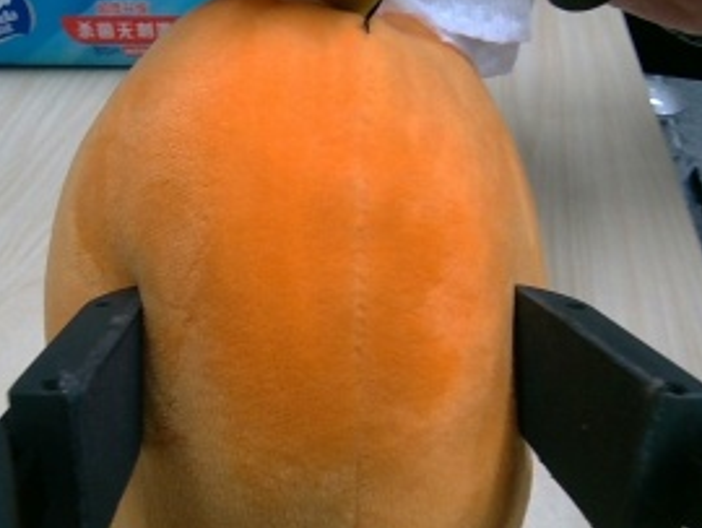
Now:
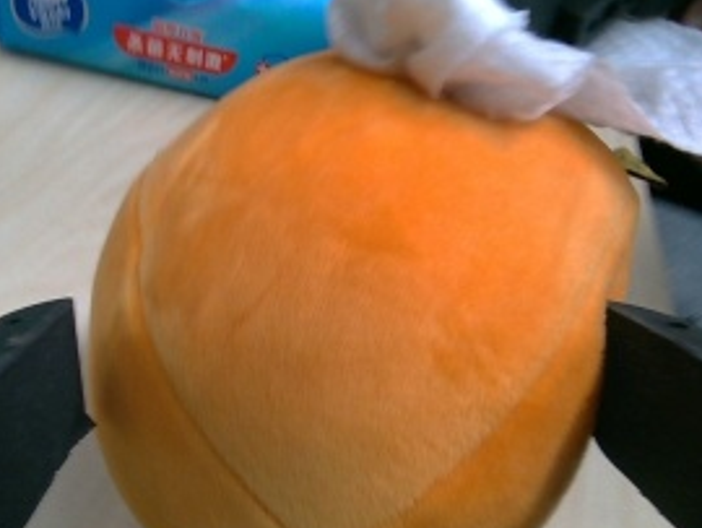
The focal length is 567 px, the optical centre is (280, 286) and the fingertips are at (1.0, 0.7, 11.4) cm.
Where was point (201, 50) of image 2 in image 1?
[150, 22]
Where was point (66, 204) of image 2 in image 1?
[48, 198]
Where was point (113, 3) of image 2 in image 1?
out of view
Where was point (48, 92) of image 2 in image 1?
[15, 98]
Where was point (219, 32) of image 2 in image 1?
out of view
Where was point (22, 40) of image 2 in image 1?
out of view
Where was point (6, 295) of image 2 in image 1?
[4, 293]
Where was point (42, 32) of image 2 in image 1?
out of view
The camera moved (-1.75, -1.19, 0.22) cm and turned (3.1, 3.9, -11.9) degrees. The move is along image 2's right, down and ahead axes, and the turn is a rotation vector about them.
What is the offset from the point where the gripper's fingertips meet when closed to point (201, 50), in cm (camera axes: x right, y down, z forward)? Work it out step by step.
Match in image 1: (150, 22)
Lens distortion: small
Corrected for the turn = (150, 22) rotated by (-3.1, -3.9, 11.9) degrees = (167, 30)
Parallax in x = 167 − 201 = -34 px
Pixels from centre = 167 − 280 = -113 px
Depth = (focal length × move right − pixels from centre × move ahead) ÷ parallax = (567 × (-1.75) − (-113) × 0.22) ÷ (-34) = (-992.25 − (-24.86)) ÷ (-34) = -967.39 ÷ (-34) = 28.5 cm
Right of the camera = (x − centre x) × depth ÷ focal length = (201 − 280) × 28.5 ÷ 567 = -4.0 cm
Down from the camera = (y − centre y) × depth ÷ focal length = (50 − 286) × 28.5 ÷ 567 = -11.9 cm
Offset = (right, down, depth) − fingertips = (-4.0, -11.9, 28.5) − (1.0, 0.7, 11.4) = (-5.0, -12.6, 17.1) cm
Between the fingers? no
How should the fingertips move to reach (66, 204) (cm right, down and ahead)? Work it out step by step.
Match in image 1: (48, 198)
Lens distortion: small
Corrected for the turn = (48, 198) rotated by (-3.1, -3.9, 11.9) degrees = (25, 176)
Parallax in x = 25 − 66 = -41 px
Pixels from centre = 25 − 280 = -255 px
Depth = (focal length × move right − pixels from centre × move ahead) ÷ parallax = (567 × (-1.75) − (-255) × 0.22) ÷ (-41) = (-992.25 − (-56.1)) ÷ (-41) = -936.15 ÷ (-41) = 22.8 cm
Right of the camera = (x − centre x) × depth ÷ focal length = (66 − 280) × 22.8 ÷ 567 = -8.6 cm
Down from the camera = (y − centre y) × depth ÷ focal length = (204 − 286) × 22.8 ÷ 567 = -3.3 cm
Offset = (right, down, depth) − fingertips = (-8.6, -3.3, 22.8) − (1.0, 0.7, 11.4) = (-9.6, -4.0, 11.4) cm
Between the fingers? no
